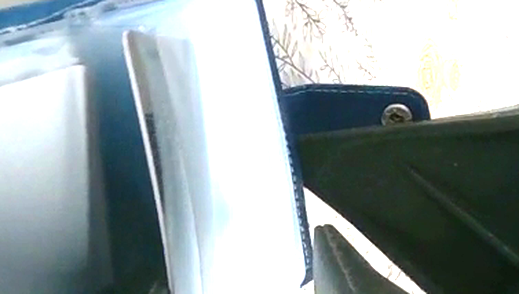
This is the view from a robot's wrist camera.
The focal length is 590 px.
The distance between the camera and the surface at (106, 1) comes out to 5.1 inches.
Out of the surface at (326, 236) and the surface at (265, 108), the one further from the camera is the surface at (265, 108).
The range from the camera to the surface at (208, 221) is 5.7 inches.
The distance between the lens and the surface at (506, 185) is 6.4 inches.
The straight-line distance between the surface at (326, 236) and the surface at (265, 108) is 1.7 inches.
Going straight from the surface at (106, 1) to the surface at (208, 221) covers 2.2 inches.
